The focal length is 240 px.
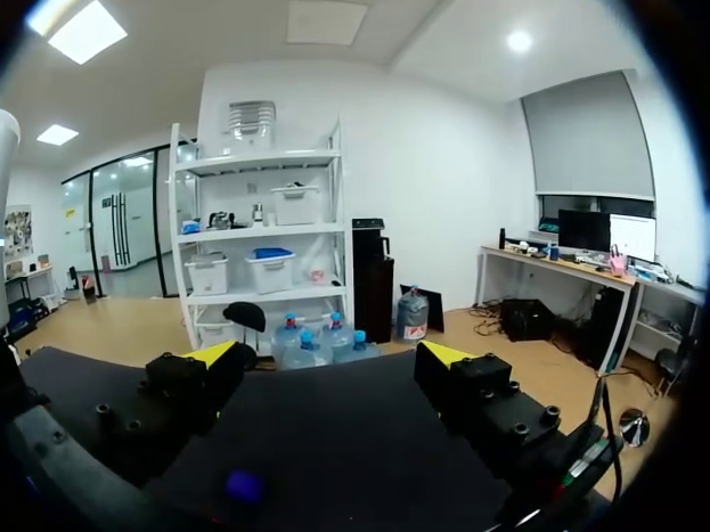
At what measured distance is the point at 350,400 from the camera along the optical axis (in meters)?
0.362

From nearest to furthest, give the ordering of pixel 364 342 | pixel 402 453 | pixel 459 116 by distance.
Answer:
pixel 402 453, pixel 364 342, pixel 459 116

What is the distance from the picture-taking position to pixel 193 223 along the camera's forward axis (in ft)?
4.067

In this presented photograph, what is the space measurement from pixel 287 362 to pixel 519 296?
9.064ft

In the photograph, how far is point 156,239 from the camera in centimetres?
258.4

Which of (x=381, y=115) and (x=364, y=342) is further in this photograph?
(x=381, y=115)

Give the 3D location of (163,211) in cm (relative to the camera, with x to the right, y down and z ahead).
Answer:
(-270.2, -76.7, 255.9)

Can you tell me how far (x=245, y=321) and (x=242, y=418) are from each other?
97.0 centimetres

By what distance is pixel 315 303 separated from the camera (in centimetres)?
179.4

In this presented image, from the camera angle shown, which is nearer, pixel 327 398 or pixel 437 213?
pixel 327 398

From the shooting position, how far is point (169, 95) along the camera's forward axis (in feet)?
4.924

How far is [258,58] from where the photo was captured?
4.623 feet

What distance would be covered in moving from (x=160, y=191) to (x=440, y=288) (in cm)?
382.9

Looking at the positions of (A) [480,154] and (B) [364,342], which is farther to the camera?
(A) [480,154]

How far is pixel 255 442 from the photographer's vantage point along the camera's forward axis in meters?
0.252

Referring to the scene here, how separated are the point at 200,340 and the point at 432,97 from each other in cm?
293.3

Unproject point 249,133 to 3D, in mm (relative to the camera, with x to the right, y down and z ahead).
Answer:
(-671, -856, 1275)

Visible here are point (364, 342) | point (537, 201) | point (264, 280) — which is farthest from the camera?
point (537, 201)

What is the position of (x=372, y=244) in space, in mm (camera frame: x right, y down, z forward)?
(136, -172, 1908)

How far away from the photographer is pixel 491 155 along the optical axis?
6.879ft

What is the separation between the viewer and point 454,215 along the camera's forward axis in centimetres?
216.2

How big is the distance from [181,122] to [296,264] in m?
2.628

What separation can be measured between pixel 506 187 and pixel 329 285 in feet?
7.237
